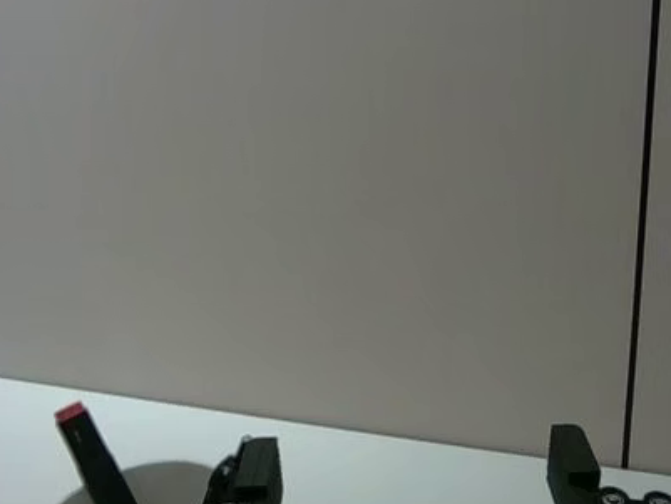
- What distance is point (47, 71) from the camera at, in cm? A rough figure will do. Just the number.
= 53
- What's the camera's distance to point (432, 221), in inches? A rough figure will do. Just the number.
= 18
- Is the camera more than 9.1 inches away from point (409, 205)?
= Yes
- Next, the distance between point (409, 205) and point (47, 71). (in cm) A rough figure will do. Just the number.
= 30
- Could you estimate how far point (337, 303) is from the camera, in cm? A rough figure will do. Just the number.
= 51
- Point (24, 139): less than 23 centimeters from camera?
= No
